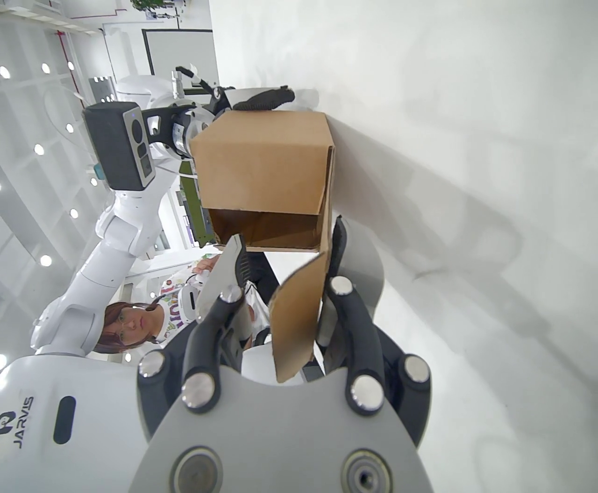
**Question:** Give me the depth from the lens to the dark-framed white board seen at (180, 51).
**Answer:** That's 1.300 m.

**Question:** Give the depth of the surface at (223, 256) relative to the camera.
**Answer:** The depth is 0.111 m.

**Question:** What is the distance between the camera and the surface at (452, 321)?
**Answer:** It's about 0.114 m away.

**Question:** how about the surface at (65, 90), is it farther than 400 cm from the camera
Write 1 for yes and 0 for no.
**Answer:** 1

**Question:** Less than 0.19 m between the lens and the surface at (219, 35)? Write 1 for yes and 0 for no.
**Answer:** 0

